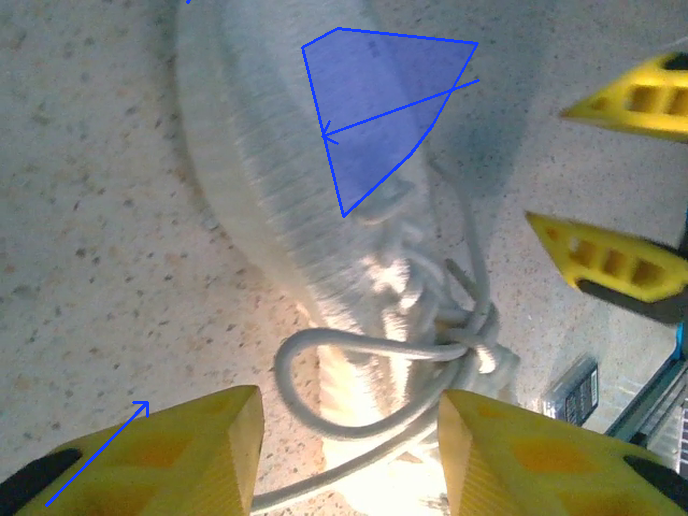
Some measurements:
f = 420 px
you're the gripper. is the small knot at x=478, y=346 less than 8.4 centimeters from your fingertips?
yes

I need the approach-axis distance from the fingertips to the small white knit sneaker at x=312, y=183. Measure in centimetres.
5.1 centimeters

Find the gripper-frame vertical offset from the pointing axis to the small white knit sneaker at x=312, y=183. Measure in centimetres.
up 3.6 centimeters

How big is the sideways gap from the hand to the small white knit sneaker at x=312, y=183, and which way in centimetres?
left 1.1 centimeters

